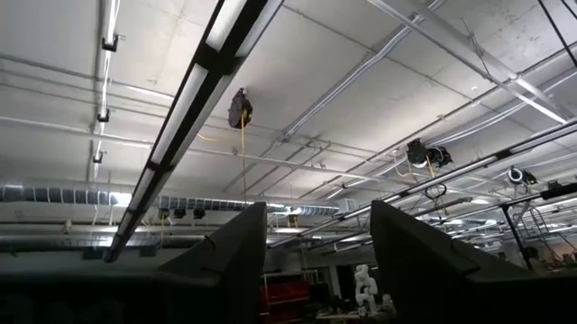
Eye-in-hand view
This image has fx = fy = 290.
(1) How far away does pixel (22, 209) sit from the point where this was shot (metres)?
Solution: 3.56 m
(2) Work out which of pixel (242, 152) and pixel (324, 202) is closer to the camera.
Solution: Pixel (242, 152)
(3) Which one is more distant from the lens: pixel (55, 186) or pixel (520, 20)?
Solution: Pixel (55, 186)
